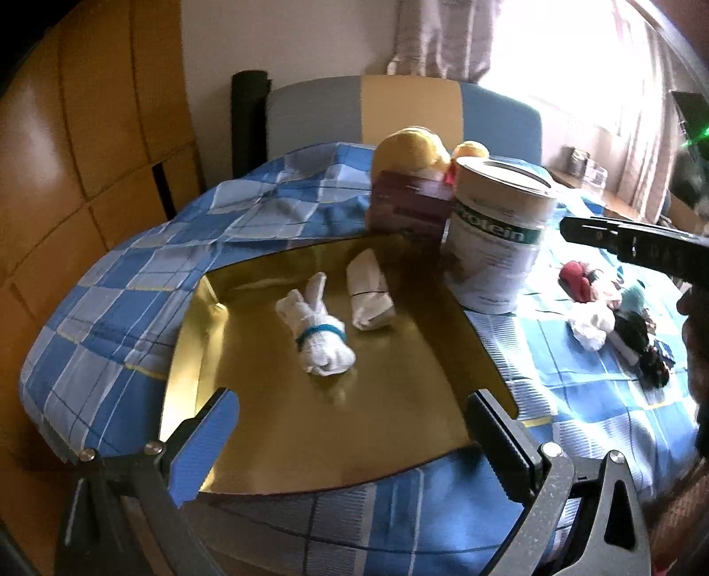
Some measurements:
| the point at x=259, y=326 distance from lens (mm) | 308 |
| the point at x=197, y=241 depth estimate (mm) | 487 |
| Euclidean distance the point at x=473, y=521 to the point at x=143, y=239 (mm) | 856 |
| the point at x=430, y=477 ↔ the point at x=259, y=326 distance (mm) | 243 |
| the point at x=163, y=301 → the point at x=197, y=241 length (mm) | 180 |
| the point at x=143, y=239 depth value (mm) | 562 |
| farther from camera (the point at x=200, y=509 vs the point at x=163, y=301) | point at x=163, y=301 |
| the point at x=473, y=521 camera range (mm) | 145 |
